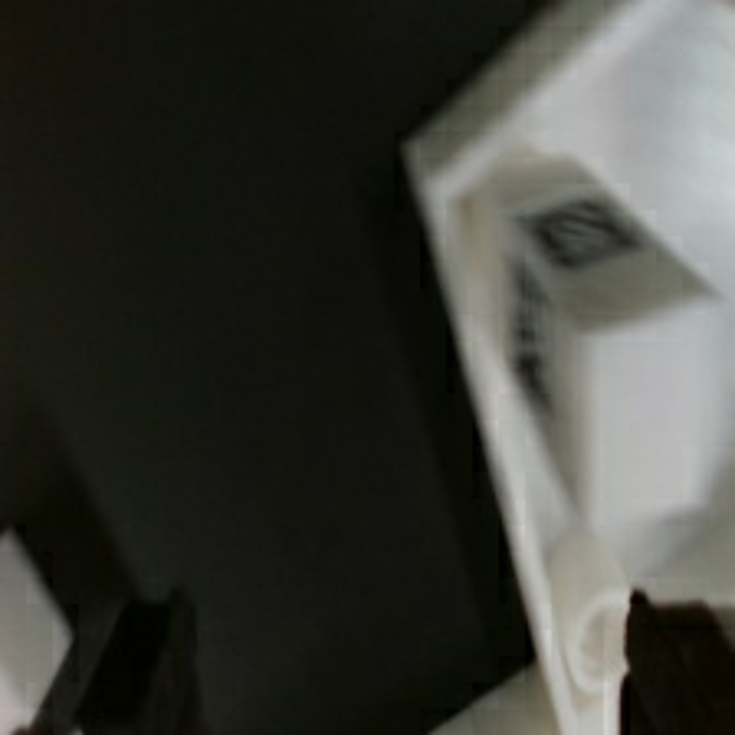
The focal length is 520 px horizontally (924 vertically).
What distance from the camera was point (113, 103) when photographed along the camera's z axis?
0.172m

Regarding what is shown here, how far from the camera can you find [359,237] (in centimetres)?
19.5

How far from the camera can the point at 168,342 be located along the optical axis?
0.195m

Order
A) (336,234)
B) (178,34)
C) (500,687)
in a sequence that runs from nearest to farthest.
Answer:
(178,34)
(336,234)
(500,687)

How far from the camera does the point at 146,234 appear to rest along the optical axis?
0.604ft

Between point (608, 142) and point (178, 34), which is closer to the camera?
point (178, 34)

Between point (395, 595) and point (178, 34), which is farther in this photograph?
point (395, 595)

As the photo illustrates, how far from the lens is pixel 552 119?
0.193 m

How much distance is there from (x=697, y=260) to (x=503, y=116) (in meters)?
0.096

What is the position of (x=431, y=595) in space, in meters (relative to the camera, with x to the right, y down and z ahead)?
(0.028, 0.062, 0.244)

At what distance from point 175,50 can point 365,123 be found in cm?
6.4

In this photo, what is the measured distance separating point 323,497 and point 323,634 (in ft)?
0.142

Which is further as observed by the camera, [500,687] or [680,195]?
[500,687]

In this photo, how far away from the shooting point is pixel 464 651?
25.6 centimetres

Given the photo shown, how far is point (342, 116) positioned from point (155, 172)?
65 millimetres

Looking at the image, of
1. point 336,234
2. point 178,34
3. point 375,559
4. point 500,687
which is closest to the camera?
point 178,34

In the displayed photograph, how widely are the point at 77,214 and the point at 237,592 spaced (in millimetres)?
108

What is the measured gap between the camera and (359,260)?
197mm

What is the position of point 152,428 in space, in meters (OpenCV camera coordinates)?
(-0.086, 0.015, 0.204)

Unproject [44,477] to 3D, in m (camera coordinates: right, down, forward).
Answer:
(-0.127, 0.025, 0.202)

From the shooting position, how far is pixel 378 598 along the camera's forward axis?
24.1 centimetres

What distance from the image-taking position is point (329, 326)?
203 mm

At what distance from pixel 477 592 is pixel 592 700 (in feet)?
0.186
